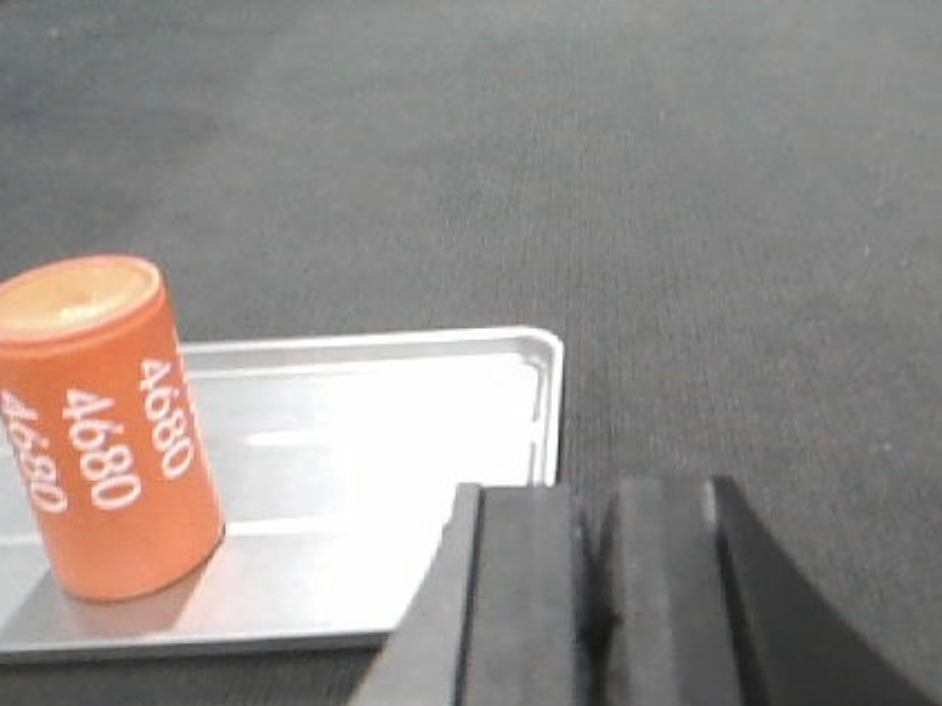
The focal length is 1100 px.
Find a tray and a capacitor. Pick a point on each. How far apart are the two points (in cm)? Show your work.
Tray: at (382, 450), depth ≈ 35.1 cm
Capacitor: at (99, 425), depth ≈ 27.7 cm
Offset in the image plane ≈ 6.0 cm
Depth offset = 35.1 − 27.7 = 7.4 cm
Straight-line distance = √(offset in the image plane² + depth offset²) = √(6.0² + 7.4²) = 9.5 cm
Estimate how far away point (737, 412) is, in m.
0.36
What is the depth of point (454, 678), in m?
0.08
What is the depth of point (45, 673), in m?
0.28
